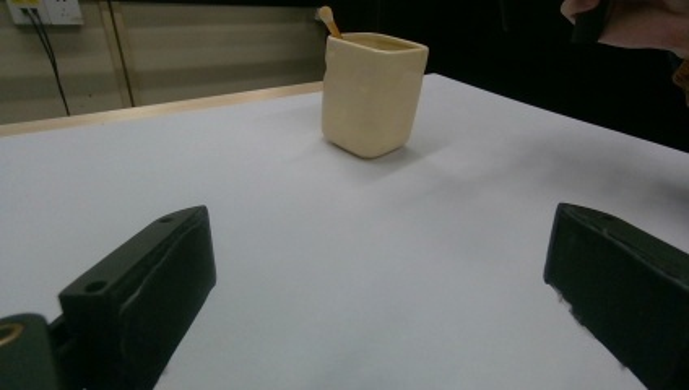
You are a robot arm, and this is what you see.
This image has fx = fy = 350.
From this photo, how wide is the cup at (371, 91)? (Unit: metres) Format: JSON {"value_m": 0.100}
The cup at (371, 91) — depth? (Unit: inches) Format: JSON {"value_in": 12.9}
